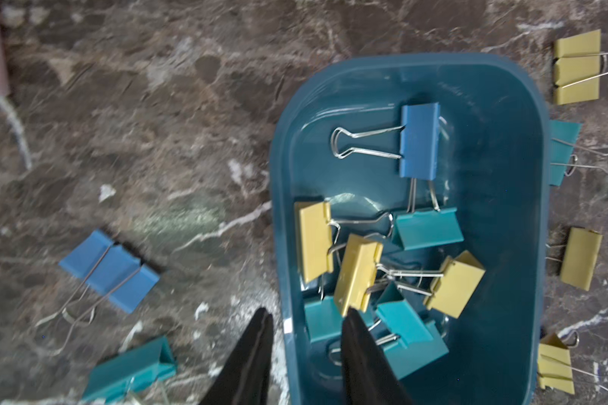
<question>Euclidean distance to the gripper's fingertips: which is larger, that of the yellow binder clip at (579, 53) or that of the dark teal storage box at (493, 172)? Name the object.
Options: the yellow binder clip | the dark teal storage box</question>
<answer>the yellow binder clip</answer>
<question>Which direction, right or left, would a robot push the teal clip at (147, 364) to get it to the yellow binder clip at (579, 53)?
Options: left | right</question>
<answer>right</answer>
<question>Does 2 centimeters of forward motion undershoot the teal clip at (147, 364), in terms of where the gripper's fingertips end up?
Options: No | Yes</question>
<answer>Yes</answer>
